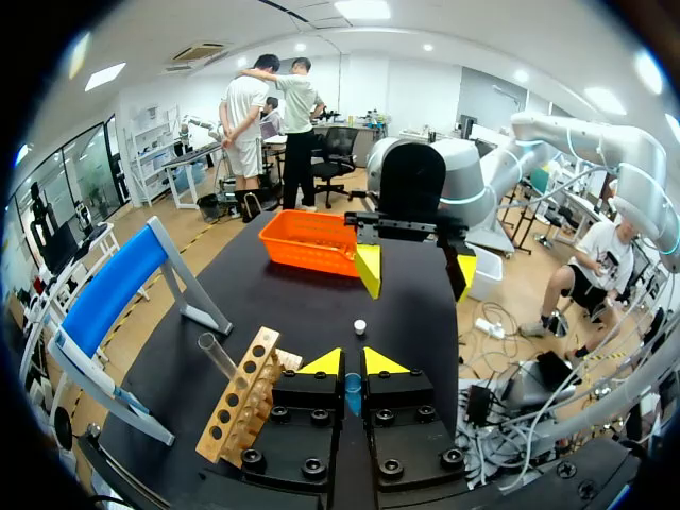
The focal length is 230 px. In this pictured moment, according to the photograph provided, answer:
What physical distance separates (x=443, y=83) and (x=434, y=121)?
98.7cm

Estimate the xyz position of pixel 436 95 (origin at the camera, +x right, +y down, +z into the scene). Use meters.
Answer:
(1.816, -3.659, 3.545)

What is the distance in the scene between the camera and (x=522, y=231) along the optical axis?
2469mm

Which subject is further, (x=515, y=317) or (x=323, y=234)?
(x=515, y=317)

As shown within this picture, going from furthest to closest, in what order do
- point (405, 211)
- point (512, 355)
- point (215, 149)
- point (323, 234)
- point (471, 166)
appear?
point (215, 149), point (512, 355), point (323, 234), point (471, 166), point (405, 211)

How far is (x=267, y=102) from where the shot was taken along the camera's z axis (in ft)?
7.415

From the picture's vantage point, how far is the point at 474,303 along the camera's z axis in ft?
4.929

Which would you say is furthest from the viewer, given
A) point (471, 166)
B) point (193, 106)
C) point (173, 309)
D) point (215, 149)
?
point (193, 106)

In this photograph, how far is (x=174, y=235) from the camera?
2.055m

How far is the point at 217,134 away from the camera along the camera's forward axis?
6.358 ft

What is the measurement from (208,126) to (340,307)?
2.742m

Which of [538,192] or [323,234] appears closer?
[323,234]

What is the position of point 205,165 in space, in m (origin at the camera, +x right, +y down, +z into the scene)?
(-3.269, -2.271, 3.932)

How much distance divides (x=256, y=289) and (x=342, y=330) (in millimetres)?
238

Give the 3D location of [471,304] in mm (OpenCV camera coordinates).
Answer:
(891, 284, 1495)

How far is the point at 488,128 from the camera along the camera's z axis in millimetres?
3682

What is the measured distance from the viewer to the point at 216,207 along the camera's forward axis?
2.249 metres

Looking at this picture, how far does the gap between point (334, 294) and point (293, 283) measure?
0.350ft

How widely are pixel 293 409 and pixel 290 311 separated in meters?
0.422

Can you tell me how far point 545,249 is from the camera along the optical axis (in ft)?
7.297

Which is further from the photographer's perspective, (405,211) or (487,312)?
(487,312)

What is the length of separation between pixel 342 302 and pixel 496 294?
5.353ft

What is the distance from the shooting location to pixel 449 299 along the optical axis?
0.523 metres
